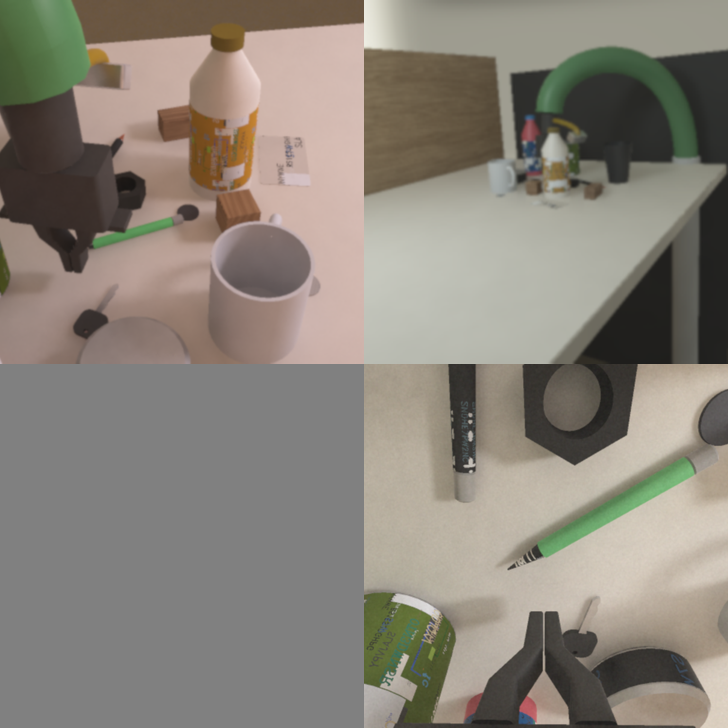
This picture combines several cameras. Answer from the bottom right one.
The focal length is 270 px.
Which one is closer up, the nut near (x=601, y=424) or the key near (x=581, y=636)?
The nut
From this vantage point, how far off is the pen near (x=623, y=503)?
0.128 metres
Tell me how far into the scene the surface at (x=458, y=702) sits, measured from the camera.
0.230 metres
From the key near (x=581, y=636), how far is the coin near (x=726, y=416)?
0.148 metres
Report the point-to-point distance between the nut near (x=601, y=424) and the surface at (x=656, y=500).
0.056 metres
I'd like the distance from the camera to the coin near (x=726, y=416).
0.117 metres
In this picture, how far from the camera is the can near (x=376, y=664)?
0.121 metres
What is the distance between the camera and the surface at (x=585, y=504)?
0.137 metres
